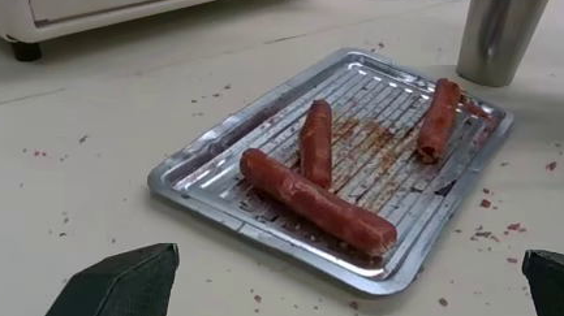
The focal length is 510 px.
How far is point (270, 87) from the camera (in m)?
0.381
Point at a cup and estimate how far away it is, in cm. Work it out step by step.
Position in the image: (502, 25)
Endpoints: (465, 21), (531, 37)
Apparent size = √((531 − 465)² + (37 − 21)²) = 68 px
True size ≈ 5.4 cm
Depth = focal length × true size / apparent size = 510 × 5.4 / 68 = 40.5 cm
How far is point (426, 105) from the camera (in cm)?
37.3
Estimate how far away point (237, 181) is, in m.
0.278
